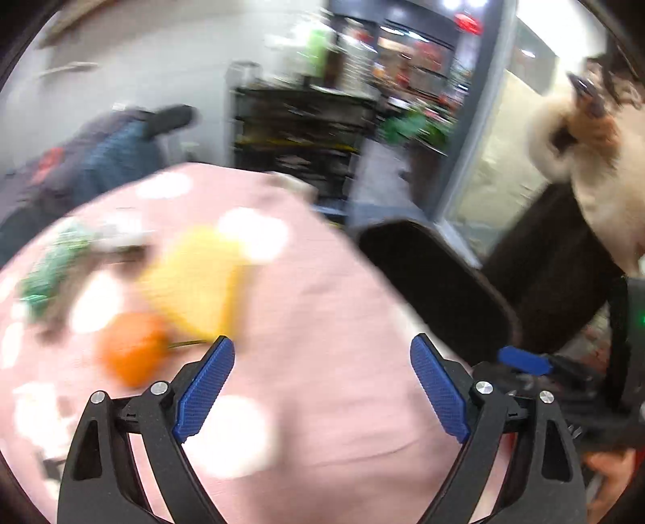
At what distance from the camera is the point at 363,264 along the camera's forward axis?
9.55 inches

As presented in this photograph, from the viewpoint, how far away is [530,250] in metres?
0.457

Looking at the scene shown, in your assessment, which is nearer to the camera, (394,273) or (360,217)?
(394,273)

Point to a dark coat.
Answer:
(564, 258)

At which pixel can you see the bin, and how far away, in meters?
(443,277), 0.416 meters

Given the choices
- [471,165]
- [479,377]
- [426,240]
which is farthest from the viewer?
[471,165]

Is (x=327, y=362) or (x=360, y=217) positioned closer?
(x=327, y=362)

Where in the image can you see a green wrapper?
(44,274)

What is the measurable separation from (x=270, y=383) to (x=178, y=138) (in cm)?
133.5

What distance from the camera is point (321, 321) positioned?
19.0cm

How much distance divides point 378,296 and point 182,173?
1.045 feet

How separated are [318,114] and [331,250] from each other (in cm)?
43.4

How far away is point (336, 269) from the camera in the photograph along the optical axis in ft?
0.742

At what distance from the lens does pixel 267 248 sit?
22.6cm

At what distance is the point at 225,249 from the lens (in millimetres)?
193

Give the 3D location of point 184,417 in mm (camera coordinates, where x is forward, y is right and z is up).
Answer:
(61, -45, -48)

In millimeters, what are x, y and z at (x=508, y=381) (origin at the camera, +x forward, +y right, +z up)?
(118, 123, -74)

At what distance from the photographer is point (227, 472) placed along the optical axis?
112 mm

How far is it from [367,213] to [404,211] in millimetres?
321

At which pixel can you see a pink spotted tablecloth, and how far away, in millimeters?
(322, 306), 198 millimeters

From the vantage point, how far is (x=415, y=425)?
0.132m
